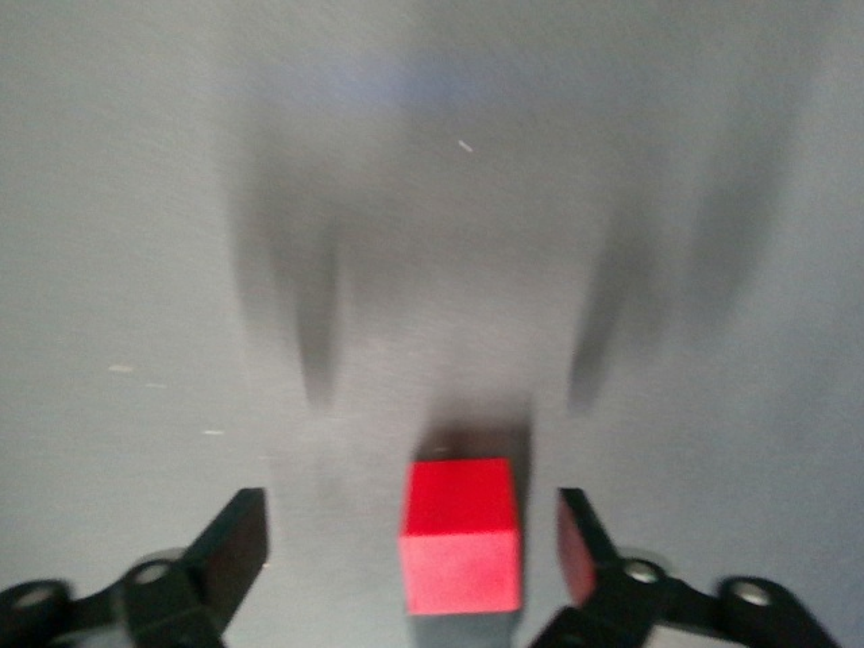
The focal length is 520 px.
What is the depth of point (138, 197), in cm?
14.8
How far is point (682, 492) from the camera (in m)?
0.187
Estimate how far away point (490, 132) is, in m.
0.141
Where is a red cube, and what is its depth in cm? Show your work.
Pixel: (461, 527)
Opposite edges: (456, 461), (462, 612)
Size in pixels = √((462 − 456)² + (612 − 461)²) = 151 px
Physical size ≈ 4.6 cm
Distance from the camera = focal length × physical size ÷ size in pixels = 520 × 4.6 ÷ 151 = 15.8 cm
